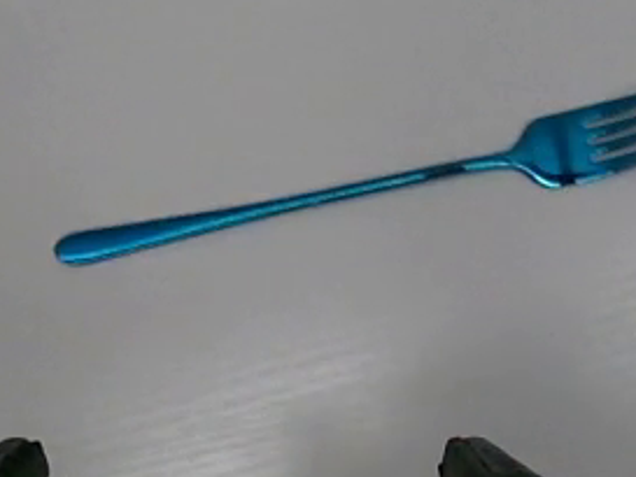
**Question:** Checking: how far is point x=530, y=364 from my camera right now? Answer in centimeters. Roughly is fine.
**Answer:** The depth is 28 centimeters.

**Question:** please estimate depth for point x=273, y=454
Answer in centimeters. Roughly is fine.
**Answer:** It's roughly 29 centimeters from the lens.

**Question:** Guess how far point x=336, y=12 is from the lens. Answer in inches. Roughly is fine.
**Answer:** It's 12 inches away.

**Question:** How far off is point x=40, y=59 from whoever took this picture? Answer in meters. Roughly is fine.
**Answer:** Somewhere near 0.32 meters.

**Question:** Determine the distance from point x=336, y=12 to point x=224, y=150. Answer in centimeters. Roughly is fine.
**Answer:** approx 6 centimeters

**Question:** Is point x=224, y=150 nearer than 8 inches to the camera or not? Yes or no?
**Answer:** No.

